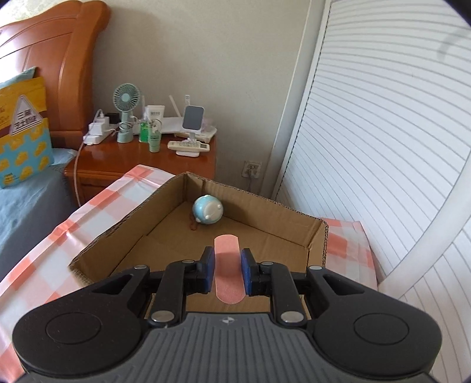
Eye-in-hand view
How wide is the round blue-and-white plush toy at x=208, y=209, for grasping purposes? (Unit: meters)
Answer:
~0.046 meters
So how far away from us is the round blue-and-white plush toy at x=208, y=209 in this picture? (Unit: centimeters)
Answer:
~32.9 centimeters
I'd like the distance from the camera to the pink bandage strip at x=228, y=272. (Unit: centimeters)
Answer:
~13.7 centimeters
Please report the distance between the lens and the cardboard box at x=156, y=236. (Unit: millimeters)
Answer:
~317 millimeters
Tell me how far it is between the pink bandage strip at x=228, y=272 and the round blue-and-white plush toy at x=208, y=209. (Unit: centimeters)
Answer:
~19.7 centimeters
